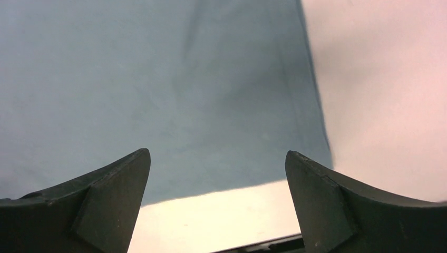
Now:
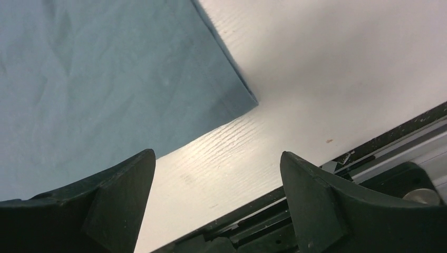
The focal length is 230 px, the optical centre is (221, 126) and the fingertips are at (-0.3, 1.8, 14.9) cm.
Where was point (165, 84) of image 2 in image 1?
[264, 136]
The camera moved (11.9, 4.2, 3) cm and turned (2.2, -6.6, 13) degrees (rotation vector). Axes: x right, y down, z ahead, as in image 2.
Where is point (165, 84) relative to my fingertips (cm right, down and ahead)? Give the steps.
Match in image 1: (264, 136)
Lens distortion: small
With the camera's turn undone = (264, 136) rotated by (-2.2, 6.6, -13) degrees = (294, 132)
Disparity in x = 294 − 165 = 129 px
Pixels from centre = 294 − 221 = 73 px
Depth = (focal length × move right − pixels from centre × move ahead) ÷ disparity = (230 × 11.9 − 73 × 3) ÷ 129 = (2737 − 219) ÷ 129 = 2518 ÷ 129 = 19.5 cm
Right of the camera = (x − centre x) × depth ÷ focal length = (165 − 221) × 19.5 ÷ 230 = -4.7 cm
Down from the camera = (y − centre y) × depth ÷ focal length = (84 − 126) × 19.5 ÷ 230 = -3.6 cm
From the fingertips = (right, down, depth) − fingertips = (-4.7, -3.6, 19.5) − (-0.3, 1.8, 14.9) = (-4.4, -5.4, 4.6) cm
Between the fingers? no
